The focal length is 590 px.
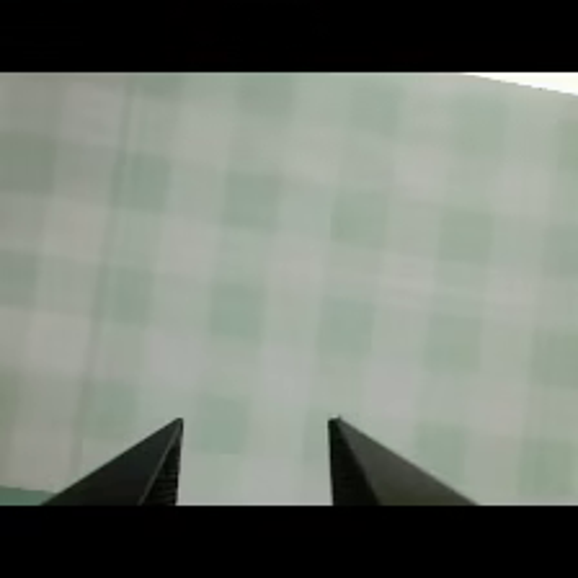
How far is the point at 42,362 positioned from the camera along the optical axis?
0.42 meters

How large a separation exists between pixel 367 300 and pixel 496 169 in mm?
146

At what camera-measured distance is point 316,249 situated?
0.44 meters

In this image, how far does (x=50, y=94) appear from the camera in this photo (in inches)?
16.79

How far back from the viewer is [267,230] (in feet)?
1.44

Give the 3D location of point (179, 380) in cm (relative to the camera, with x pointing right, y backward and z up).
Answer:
(-5.1, -42.4, -4.3)

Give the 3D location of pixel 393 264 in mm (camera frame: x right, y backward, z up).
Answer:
(107, -445, 43)

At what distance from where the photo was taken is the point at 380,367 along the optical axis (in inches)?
17.31

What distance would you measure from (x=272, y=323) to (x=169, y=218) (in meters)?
0.11

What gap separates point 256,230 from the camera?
43.8 cm

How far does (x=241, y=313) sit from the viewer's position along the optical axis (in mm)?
433

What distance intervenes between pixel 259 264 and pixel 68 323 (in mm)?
144

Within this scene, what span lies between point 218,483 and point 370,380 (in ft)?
0.44

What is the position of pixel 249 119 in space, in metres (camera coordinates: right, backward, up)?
(-0.001, -0.438, 0.149)

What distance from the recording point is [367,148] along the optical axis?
0.44 m

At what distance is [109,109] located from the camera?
1.409ft

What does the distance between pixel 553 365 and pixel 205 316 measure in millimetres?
266

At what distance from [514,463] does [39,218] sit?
391mm
